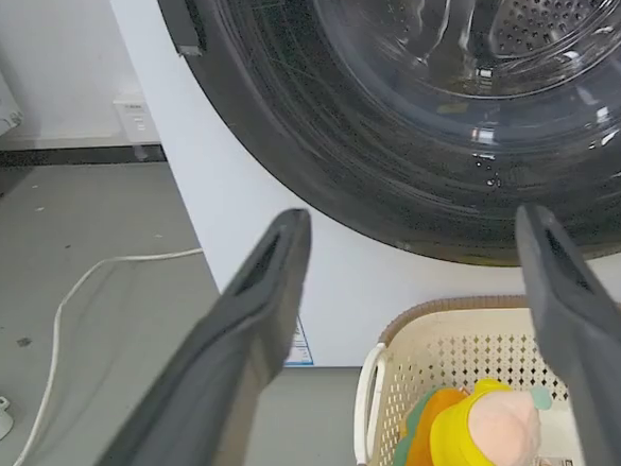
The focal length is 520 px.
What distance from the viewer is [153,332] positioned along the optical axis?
82.4 cm

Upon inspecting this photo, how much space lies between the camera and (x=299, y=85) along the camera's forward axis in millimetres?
394

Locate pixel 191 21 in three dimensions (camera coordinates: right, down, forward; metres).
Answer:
(-0.080, -0.143, 0.363)

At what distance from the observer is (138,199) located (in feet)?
3.73

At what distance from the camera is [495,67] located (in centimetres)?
40.2

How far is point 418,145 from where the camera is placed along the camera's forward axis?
0.42m

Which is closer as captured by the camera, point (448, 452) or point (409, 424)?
point (448, 452)

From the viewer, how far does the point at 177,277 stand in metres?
0.91

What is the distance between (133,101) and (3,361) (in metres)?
0.53

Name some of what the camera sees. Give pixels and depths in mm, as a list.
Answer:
- glossy black door (252, 89): 394 mm

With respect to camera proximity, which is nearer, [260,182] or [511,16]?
[511,16]

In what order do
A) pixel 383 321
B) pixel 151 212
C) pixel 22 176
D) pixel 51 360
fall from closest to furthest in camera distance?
1. pixel 383 321
2. pixel 51 360
3. pixel 151 212
4. pixel 22 176

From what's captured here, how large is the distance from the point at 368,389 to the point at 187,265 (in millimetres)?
539

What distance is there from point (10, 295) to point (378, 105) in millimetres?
799

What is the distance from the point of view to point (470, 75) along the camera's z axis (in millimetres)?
411

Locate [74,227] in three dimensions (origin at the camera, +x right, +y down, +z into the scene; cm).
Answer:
(-44.1, -1.4, 110.2)

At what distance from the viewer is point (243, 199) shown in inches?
19.82

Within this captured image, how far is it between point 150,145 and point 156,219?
225 millimetres
